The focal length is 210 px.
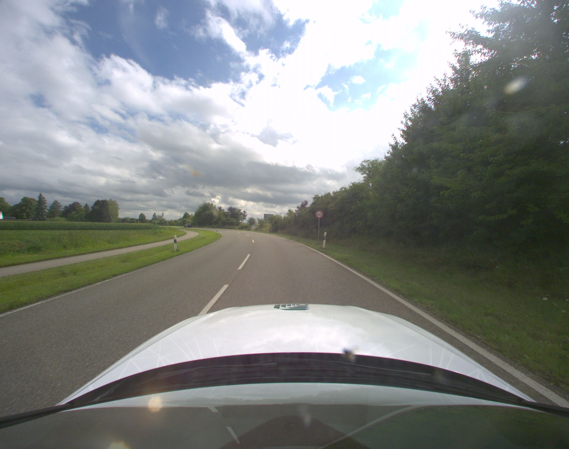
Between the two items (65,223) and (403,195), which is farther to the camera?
(65,223)

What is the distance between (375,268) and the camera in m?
6.79

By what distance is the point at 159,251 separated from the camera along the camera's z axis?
557 inches

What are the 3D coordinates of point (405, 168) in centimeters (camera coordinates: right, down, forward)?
(564, -262, 1030)

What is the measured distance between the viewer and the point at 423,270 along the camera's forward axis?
763cm

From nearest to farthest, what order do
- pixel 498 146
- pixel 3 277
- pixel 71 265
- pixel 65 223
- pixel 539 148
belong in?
pixel 498 146, pixel 539 148, pixel 3 277, pixel 71 265, pixel 65 223

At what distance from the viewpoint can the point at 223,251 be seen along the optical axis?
13034 millimetres

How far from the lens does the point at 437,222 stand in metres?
8.60

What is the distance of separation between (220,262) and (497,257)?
9824mm

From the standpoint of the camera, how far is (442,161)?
8.00 metres

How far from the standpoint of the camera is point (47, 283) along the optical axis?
20.1 feet

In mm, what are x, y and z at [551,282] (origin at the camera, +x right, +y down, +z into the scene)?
(6404, 1434, 5191)

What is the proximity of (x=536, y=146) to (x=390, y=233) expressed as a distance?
7.31 m

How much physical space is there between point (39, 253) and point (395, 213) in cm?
1969

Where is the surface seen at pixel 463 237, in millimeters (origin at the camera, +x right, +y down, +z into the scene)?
(7416, 605, 8995)

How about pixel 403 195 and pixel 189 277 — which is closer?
pixel 189 277

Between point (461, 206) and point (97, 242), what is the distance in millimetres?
23232

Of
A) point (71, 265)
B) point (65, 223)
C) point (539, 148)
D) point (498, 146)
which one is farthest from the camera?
point (65, 223)

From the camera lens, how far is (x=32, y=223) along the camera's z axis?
59.5 metres

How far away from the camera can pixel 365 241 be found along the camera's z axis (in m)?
14.3

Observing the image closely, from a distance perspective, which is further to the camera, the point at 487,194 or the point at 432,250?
the point at 432,250

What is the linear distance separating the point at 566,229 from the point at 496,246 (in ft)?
5.32

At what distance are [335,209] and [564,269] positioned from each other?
14548mm
